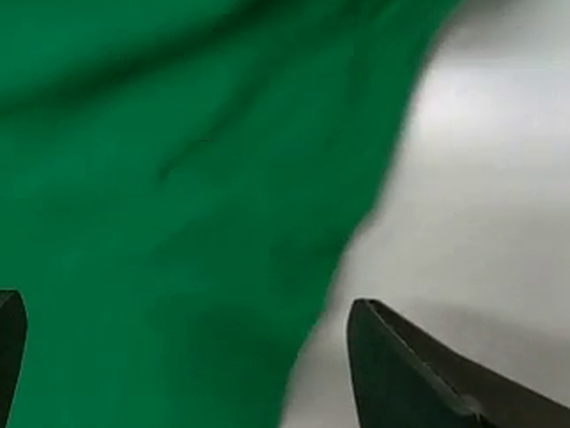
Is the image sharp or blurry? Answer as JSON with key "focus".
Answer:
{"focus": "blurry"}
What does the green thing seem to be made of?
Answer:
It seems to be made of fabric.
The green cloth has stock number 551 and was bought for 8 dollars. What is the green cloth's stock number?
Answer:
Stock number 551.
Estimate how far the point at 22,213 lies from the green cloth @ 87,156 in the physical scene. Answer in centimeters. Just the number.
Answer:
3.4
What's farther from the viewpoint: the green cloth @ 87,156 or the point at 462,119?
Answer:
green cloth @ 87,156
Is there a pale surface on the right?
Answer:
Yes, a pale, greyish-white surface is on the right.
